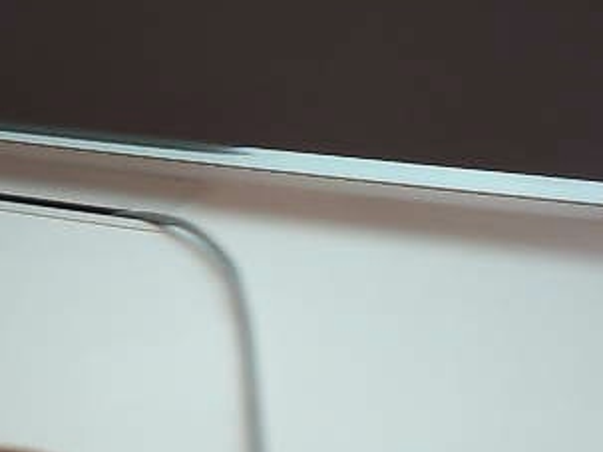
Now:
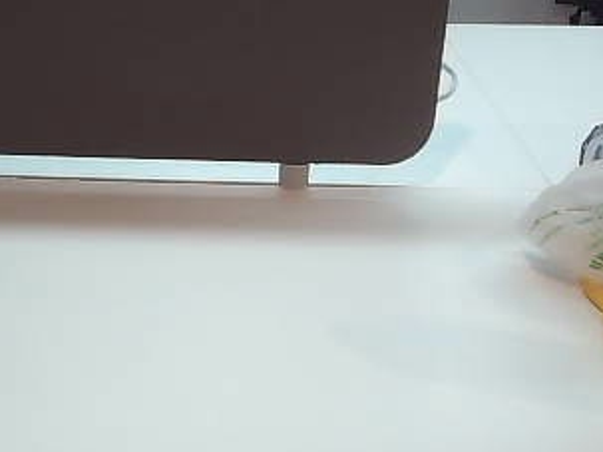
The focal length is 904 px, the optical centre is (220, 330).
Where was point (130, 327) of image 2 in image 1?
[459, 342]
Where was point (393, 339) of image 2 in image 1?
out of view
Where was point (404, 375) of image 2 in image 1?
out of view
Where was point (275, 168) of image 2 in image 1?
out of view
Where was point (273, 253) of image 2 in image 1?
out of view
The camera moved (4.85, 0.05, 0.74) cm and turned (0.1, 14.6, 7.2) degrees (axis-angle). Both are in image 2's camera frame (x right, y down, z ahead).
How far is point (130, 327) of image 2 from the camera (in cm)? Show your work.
Match in image 1: (459, 342)
Lens distortion: small
Corrected for the turn = (459, 342) rotated by (-0.1, -14.6, -7.2) degrees = (224, 328)
Disparity in x = 224 − 130 = 94 px
Pixels from centre = 224 − 220 = 4 px
Depth = (focal length × move right − pixels from centre × move ahead) / disparity = (904 × 4.85 − 4 × 0.74) / 94 = (4384.4 − 2.96) / 94 = 4381.44 / 94 = 46.6 cm
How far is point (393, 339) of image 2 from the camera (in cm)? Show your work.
Match in image 1: out of view, so can't triangulate
Depth ≈ 45.5 cm
